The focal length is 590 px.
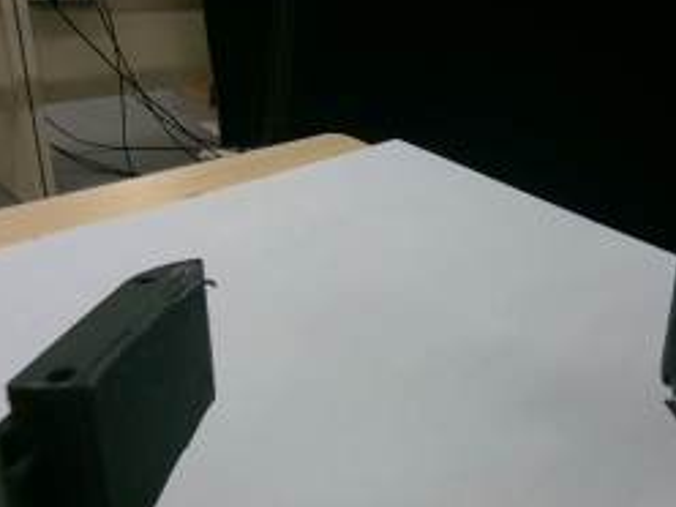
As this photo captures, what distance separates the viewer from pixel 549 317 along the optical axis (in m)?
0.405

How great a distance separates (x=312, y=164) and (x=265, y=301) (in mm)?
239

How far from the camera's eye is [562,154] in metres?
1.074

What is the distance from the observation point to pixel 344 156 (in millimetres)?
630

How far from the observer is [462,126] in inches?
47.95

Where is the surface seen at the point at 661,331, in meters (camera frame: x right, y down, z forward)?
(0.230, 0.055, 0.401)

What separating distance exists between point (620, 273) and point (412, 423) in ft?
0.832

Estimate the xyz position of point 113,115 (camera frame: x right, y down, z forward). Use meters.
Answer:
(-0.910, -0.564, 2.500)

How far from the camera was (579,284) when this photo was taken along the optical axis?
0.445m

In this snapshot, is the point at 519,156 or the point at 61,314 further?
the point at 519,156

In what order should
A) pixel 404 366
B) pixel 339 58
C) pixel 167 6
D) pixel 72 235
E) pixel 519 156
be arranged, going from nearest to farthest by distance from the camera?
pixel 404 366
pixel 72 235
pixel 519 156
pixel 339 58
pixel 167 6

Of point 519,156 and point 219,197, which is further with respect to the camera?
point 519,156

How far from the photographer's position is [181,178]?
0.592m

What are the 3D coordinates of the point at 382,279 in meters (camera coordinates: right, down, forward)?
(0.034, 0.019, 0.432)

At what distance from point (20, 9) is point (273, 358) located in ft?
4.918

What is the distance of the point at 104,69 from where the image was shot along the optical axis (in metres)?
1.695

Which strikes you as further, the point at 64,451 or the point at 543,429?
the point at 543,429

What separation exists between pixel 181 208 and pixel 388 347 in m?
0.227

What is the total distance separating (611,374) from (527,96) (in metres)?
0.846

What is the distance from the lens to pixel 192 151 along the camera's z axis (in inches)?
88.39

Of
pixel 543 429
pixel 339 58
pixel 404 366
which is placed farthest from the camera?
pixel 339 58

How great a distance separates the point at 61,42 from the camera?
159.5cm

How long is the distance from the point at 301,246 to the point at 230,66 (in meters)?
1.320
